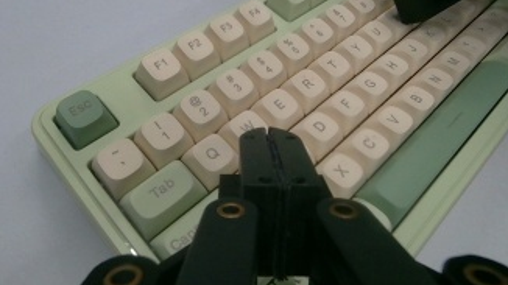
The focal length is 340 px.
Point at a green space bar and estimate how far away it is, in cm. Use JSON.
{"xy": [391, 190], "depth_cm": 12.9}
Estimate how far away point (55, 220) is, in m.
0.144
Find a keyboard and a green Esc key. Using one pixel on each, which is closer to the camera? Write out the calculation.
Keyboard: at (401, 97), depth ≈ 15.5 cm
Green Esc key: at (84, 119), depth ≈ 12.8 cm
Comparison: 12.8 < 15.5
Closer: green Esc key
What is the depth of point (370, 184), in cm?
13.1
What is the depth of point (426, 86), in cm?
16.0
